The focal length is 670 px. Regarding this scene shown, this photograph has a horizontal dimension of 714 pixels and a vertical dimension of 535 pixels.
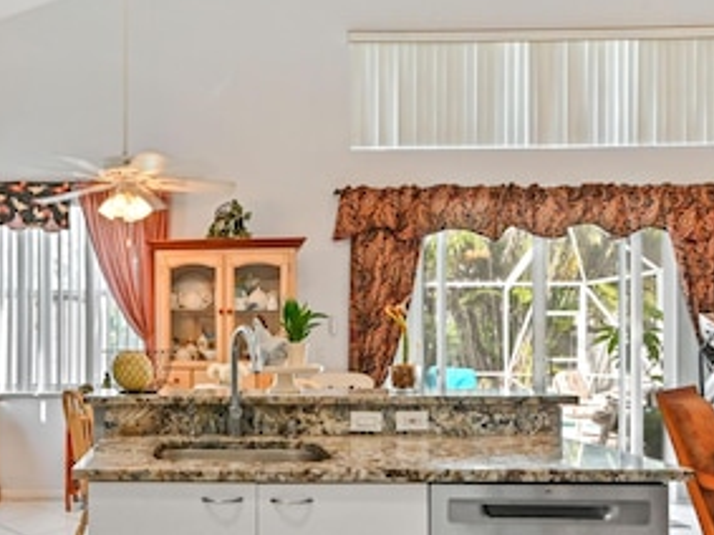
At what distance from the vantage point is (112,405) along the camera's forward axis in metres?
2.18

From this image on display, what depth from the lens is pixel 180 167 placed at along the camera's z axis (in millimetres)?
4856

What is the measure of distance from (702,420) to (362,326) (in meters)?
2.19

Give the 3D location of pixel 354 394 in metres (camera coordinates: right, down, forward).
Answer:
(-0.03, 0.45, 2.39)

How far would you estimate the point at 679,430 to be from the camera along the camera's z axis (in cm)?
315

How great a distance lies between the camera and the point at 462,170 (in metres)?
5.28

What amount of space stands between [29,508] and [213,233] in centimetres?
236

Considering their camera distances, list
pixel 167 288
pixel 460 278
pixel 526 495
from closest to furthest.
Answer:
pixel 526 495 → pixel 167 288 → pixel 460 278

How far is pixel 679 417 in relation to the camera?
3.18m

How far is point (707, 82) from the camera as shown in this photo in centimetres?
568

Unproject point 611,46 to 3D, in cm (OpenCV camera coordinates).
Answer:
(166, -150, 559)

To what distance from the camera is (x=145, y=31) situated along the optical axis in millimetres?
4912

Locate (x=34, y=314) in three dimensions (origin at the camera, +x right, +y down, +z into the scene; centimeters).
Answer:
(-243, 34, 461)

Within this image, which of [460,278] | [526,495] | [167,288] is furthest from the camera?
[460,278]

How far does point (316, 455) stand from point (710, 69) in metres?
4.71

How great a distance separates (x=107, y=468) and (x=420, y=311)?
3.78m

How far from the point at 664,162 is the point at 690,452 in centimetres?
291

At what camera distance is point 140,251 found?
4.71 m

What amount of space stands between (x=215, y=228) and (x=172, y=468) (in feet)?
10.3

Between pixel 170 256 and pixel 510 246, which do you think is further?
pixel 510 246

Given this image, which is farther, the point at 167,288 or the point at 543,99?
the point at 543,99

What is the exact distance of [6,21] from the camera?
15.4 feet

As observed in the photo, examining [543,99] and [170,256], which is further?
[543,99]
